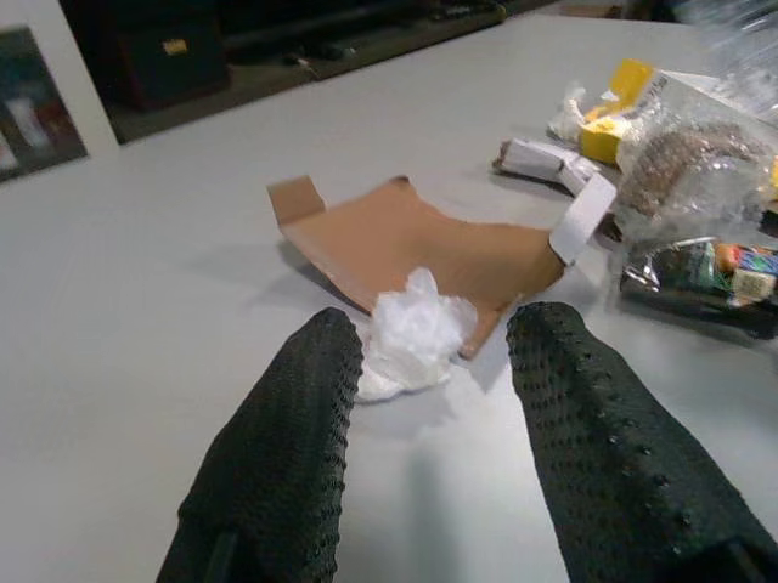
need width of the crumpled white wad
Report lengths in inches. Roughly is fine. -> It's about 2 in across.
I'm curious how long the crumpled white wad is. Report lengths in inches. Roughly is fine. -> About 3 in.
